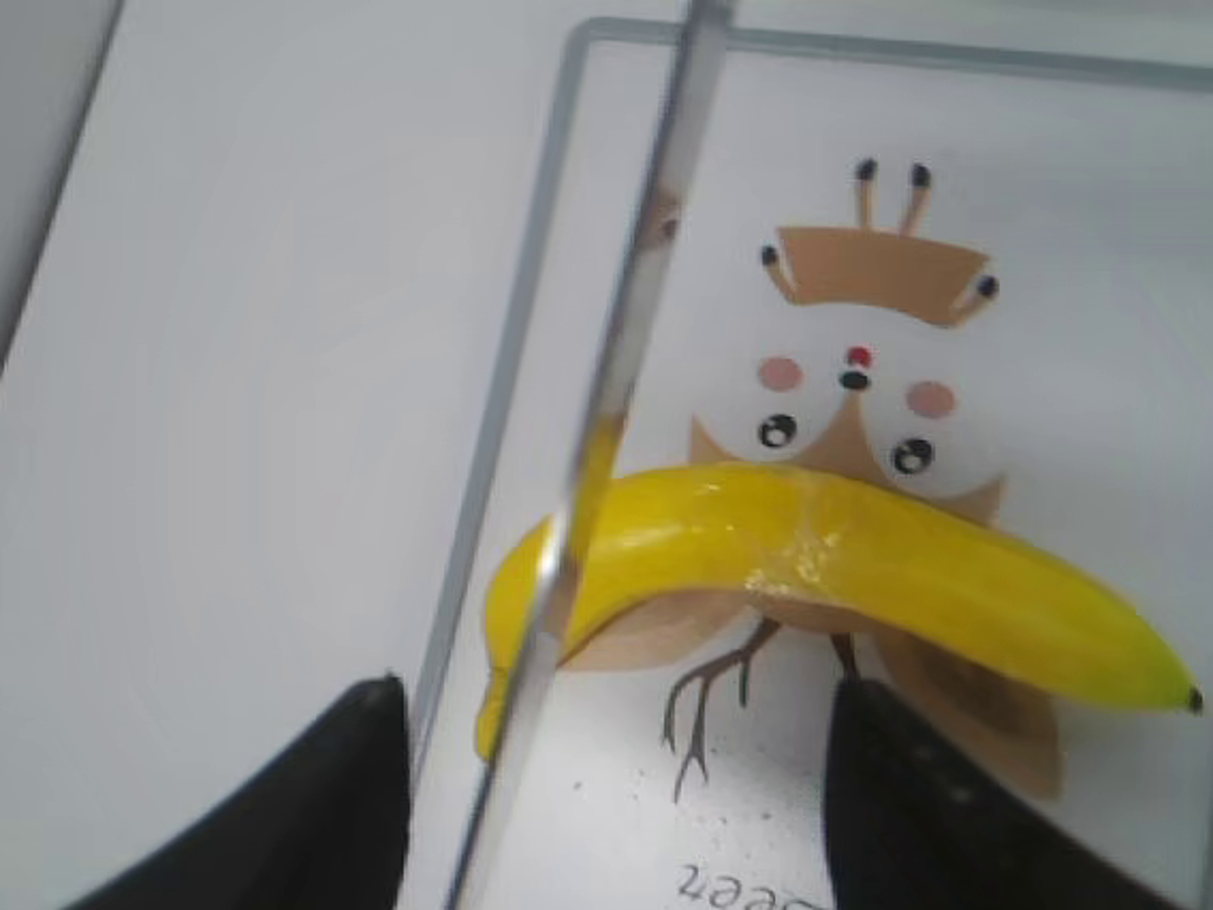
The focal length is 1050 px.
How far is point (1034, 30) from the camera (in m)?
0.315
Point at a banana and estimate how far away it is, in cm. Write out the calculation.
Location: (776, 532)
Endpoints: (590, 553), (1126, 602)
Span in pixels = sqrt((1126 - 590)**2 + (602 - 553)**2) = 538 px
True span ~ 13.4 cm
Distance from the camera = focal length * true span / span in pixels = 1050 * 13.4 / 538 = 26.2 cm
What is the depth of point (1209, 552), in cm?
28.1
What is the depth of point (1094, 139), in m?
0.307
